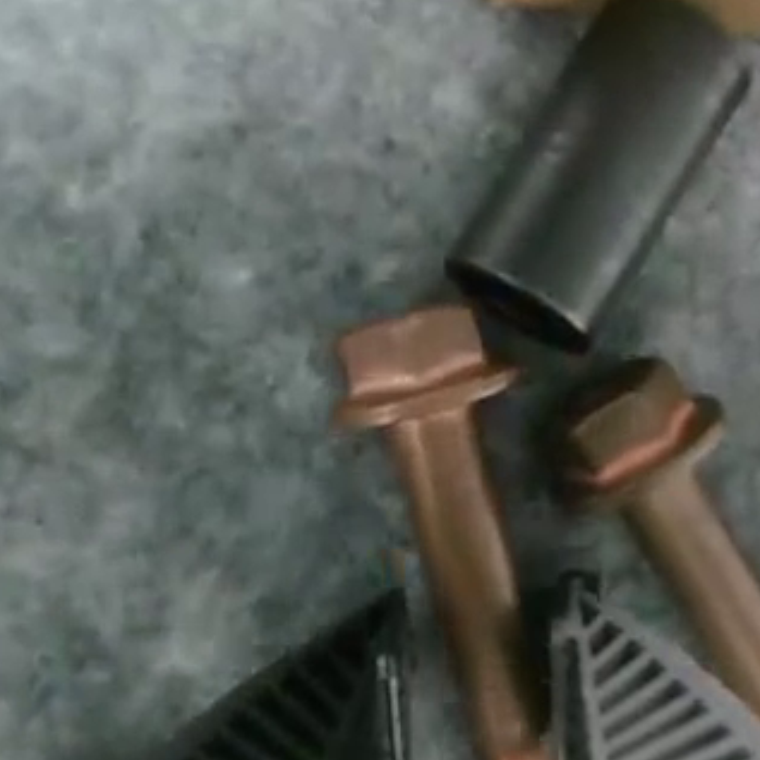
Input: How far are the loose sleeve seen at [600, 164] and the copper bolt seen at [449, 495] from each other?
Output: That's roughly 4cm.
Input: What is the longest dimension of the loose sleeve?
Output: It measures roughly 4cm.
